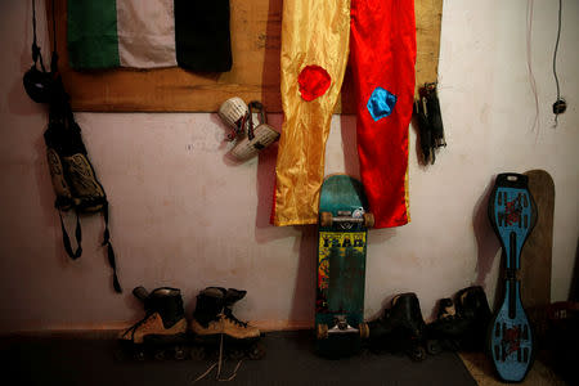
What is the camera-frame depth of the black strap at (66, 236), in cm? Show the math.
Opposite edges: (63, 212), (68, 257)
Physical span across the view ~ 25.9 cm
Span in pixels = sqrt((68 - 63)**2 + (257 - 212)**2) = 45 px
Focal length ~ 280 px
Distance from the camera = focal length * physical span / span in pixels = 280 * 25.9 / 45 = 161.2 cm
